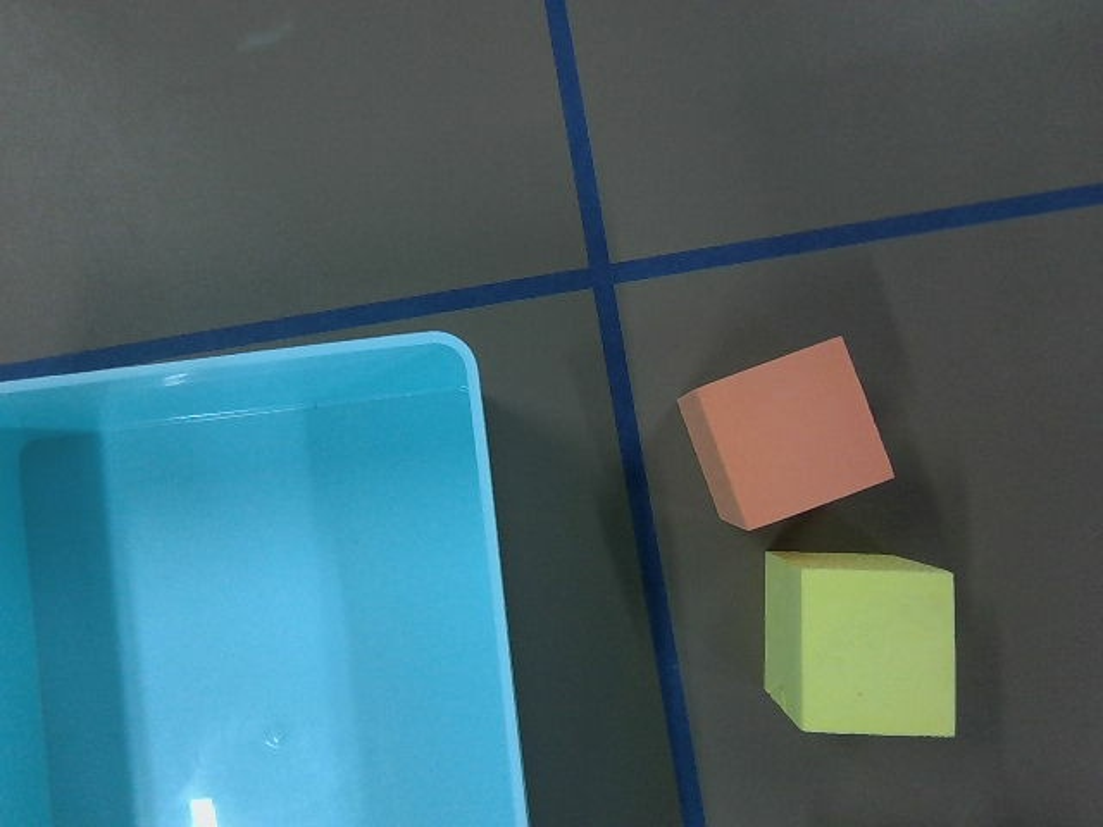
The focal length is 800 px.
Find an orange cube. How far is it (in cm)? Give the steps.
Pixel: (783, 431)
Edges: (759, 365), (811, 507)
Apparent size = √((811 - 759)² + (507 - 365)²) = 151 px
Real size ≈ 6.1 cm
Distance = focal length · real size / apparent size = 800 · 6.1 / 151 = 32.3 cm
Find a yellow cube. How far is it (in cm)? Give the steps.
Pixel: (859, 624)
Edges: (766, 643), (953, 643)
Apparent size = 953 - 766 = 187 px
Real size ≈ 7.7 cm
Distance = focal length · real size / apparent size = 800 · 7.7 / 187 = 32.9 cm
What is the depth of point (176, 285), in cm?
38.6
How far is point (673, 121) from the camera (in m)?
0.384
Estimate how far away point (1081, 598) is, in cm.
37.2
